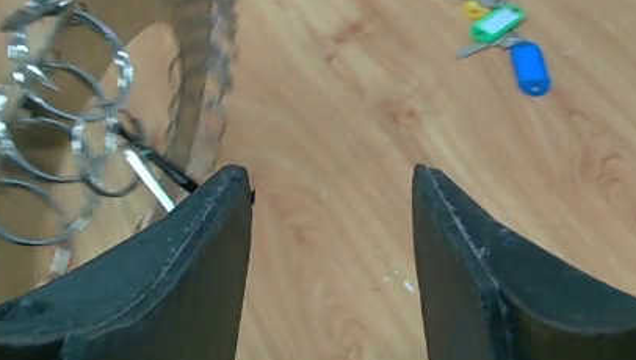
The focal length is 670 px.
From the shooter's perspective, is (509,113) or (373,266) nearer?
(373,266)

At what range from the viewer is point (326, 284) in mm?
394

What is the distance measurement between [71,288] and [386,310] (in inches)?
12.23

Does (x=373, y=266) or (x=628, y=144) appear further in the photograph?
(x=628, y=144)

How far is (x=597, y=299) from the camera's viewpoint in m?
0.076

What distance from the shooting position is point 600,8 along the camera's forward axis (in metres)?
0.499

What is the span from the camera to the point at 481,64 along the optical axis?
18.77 inches

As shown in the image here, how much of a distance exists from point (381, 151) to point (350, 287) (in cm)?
9.7

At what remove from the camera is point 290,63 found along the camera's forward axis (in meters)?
0.491

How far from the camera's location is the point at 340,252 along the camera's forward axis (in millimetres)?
404

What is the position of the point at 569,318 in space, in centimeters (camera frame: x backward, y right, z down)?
(-6.8, 2.5, 1.4)

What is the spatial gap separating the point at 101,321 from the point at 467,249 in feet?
0.164

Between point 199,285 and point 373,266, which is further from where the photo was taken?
point 373,266

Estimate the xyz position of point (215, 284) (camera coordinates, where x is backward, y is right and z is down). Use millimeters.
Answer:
(-107, -16, 16)

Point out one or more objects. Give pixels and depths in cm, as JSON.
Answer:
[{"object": "blue tag", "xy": [527, 66], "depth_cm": 46.5}, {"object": "green tag", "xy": [494, 22], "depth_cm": 49.2}]

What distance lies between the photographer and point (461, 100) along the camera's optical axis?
46.0 centimetres

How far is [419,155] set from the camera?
0.437m
